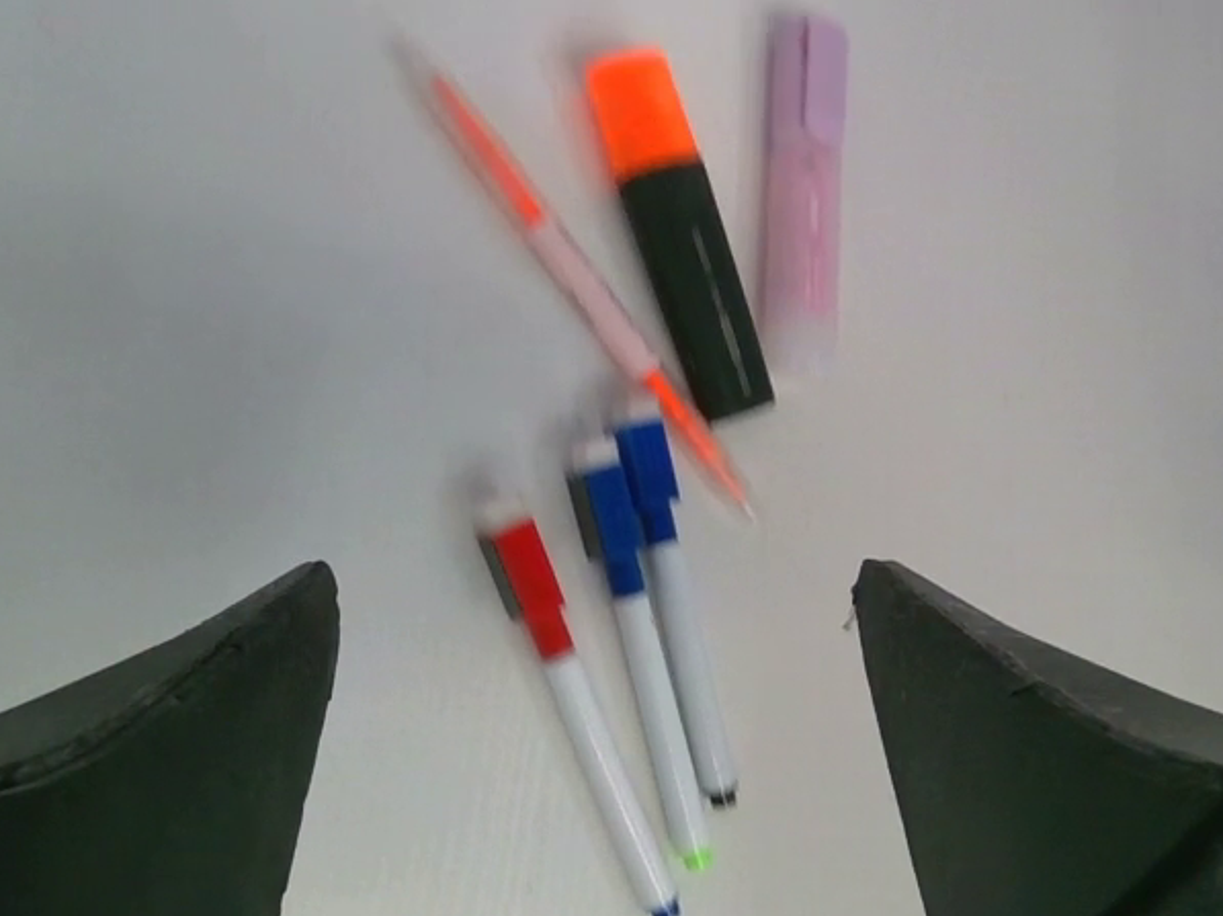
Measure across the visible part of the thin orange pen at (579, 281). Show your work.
True span ≈ 15.7 cm
Edge pixels: (407, 47), (749, 513)
Apparent span = sqrt((749 - 407)^2 + (513 - 47)^2) = 578 px
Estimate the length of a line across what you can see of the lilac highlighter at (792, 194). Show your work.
True span ≈ 2.3 cm
Edge pixels: (766, 193), (838, 196)
Apparent span = sqrt((838 - 766)^2 + (196 - 193)^2) = 72 px
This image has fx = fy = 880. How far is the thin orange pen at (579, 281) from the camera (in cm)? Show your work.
Distance from the camera = focal length * true span / apparent span = 880 * 15.7 / 578 = 23.9 cm
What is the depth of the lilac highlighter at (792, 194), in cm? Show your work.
Distance from the camera = focal length * true span / apparent span = 880 * 2.3 / 72 = 28.1 cm
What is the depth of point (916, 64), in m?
0.316
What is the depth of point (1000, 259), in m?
0.321
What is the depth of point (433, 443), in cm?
21.8
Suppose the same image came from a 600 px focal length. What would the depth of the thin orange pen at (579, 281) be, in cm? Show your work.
Distance from the camera = focal length * true span / apparent span = 600 * 15.7 / 578 = 16.3 cm
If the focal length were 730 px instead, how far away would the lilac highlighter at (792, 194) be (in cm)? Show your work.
Distance from the camera = focal length * true span / apparent span = 730 * 2.3 / 72 = 23.3 cm
